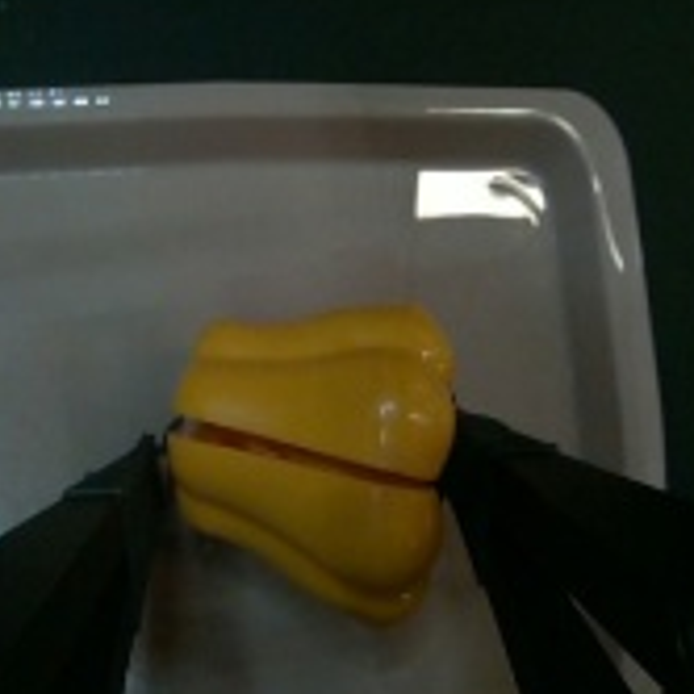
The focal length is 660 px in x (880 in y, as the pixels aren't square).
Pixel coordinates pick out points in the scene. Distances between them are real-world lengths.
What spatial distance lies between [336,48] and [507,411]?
0.265 ft

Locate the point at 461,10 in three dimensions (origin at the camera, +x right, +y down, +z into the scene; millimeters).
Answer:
(29, -65, 171)

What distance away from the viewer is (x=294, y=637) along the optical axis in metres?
0.156

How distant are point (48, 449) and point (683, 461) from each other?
163mm

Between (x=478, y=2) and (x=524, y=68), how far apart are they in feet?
0.058

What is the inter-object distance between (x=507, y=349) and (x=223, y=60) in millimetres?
89

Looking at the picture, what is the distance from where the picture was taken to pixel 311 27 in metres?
0.162

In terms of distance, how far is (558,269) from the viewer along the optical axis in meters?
0.173

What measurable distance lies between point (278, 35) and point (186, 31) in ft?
0.073

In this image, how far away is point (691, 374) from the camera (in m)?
0.184

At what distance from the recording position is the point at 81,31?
0.149m

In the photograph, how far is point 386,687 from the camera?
0.528ft

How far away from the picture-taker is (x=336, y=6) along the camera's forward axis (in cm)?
16.3

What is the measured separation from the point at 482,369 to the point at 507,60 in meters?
0.061

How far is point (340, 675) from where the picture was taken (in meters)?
0.158

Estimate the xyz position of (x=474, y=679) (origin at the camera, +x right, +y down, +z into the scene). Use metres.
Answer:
(0.032, 0.062, 0.166)

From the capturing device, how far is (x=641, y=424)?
0.168m

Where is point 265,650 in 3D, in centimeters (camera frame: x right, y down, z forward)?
(-2.0, 5.4, 15.5)
